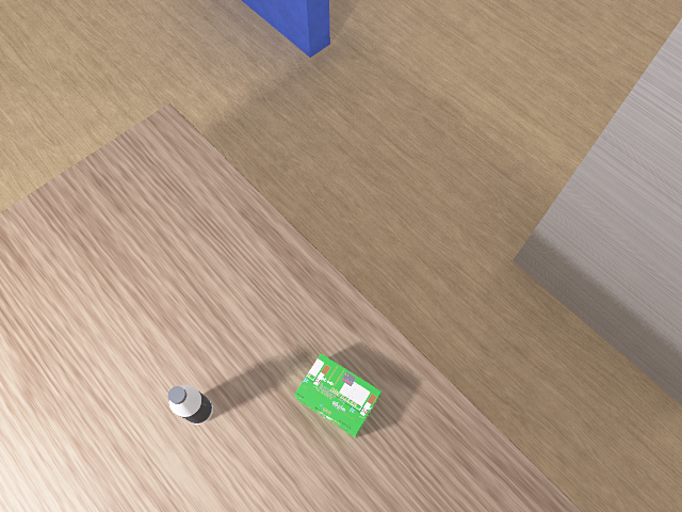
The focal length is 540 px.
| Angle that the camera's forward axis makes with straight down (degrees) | 25 |
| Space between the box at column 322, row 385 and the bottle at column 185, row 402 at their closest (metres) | 0.17 |
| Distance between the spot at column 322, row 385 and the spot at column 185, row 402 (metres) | 0.27 |
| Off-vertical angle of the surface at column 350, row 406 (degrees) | 90 |
